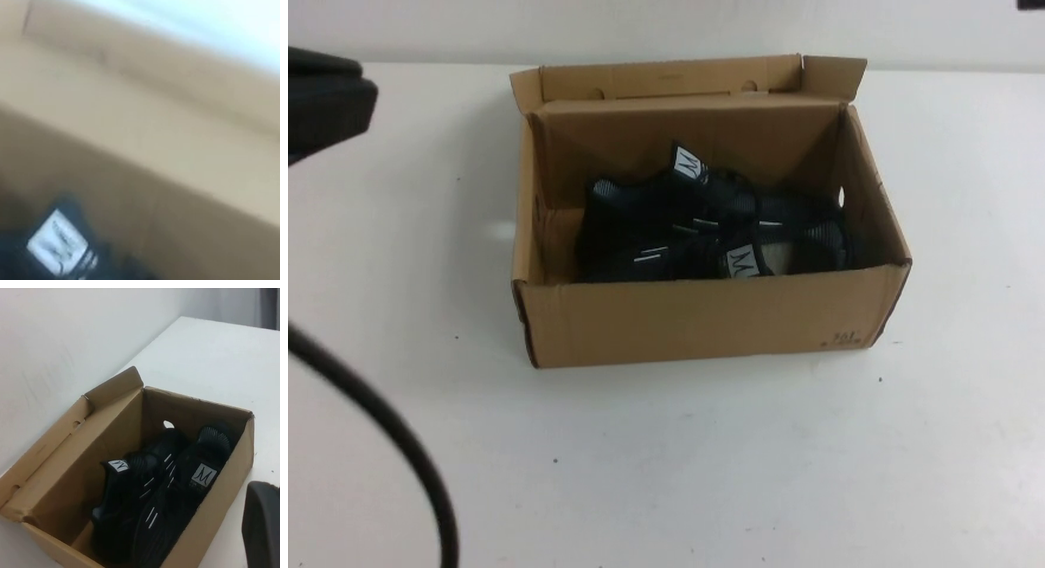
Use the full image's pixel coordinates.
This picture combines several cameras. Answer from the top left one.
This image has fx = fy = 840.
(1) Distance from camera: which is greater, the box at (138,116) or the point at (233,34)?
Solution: The point at (233,34), it's more distant.
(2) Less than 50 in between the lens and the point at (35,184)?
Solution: yes
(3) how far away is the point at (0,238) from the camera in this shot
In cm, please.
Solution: Somewhere near 49.1 cm.
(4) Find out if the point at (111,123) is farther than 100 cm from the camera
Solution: no
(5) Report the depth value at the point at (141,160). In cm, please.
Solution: Roughly 48.9 cm from the viewpoint.
